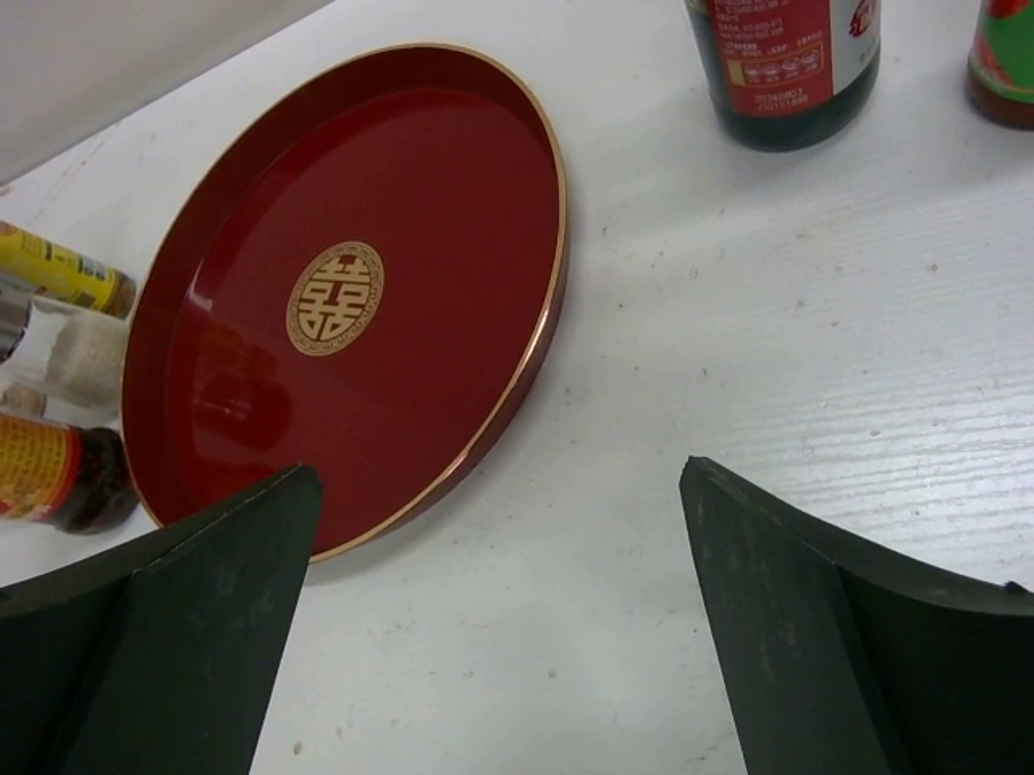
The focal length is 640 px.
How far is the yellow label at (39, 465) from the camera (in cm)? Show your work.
Actual size: about 5.3 cm
Edges: (39, 422), (39, 519)
Size in the image = 519 - 422 = 97 px
Distance = focal length * actual size / size in the image = 640 * 5.3 / 97 = 35.0 cm
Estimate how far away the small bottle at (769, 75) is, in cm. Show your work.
Actual size: about 6.4 cm
Edges: (708, 75), (876, 75)
Size in the image = 876 - 708 = 168 px
Distance = focal length * actual size / size in the image = 640 * 6.4 / 168 = 24.4 cm
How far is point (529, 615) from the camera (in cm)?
25.1
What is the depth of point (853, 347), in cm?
22.8
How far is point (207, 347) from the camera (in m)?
0.396
